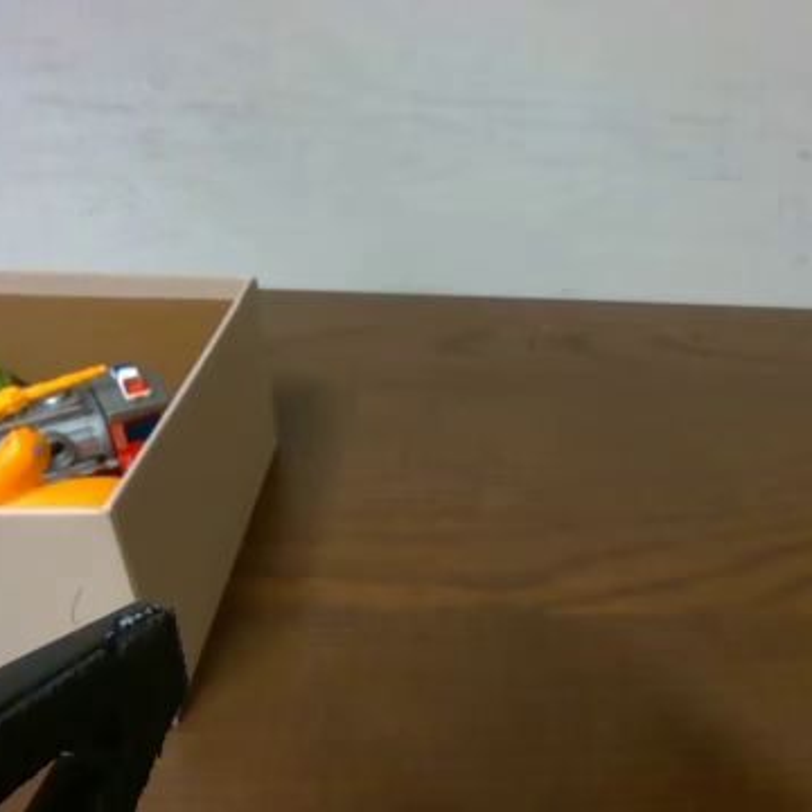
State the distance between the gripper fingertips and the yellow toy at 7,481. 26.9 cm
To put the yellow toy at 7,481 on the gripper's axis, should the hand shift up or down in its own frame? down
